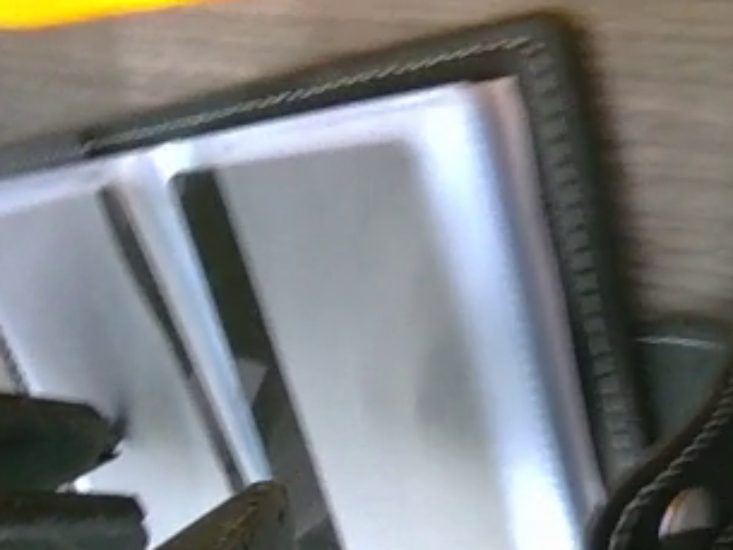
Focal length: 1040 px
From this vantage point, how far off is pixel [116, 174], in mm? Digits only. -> 190
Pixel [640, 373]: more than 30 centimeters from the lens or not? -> No.
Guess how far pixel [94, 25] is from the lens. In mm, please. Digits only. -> 192
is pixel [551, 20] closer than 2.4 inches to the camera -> No.
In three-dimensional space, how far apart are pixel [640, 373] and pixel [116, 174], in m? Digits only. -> 0.099
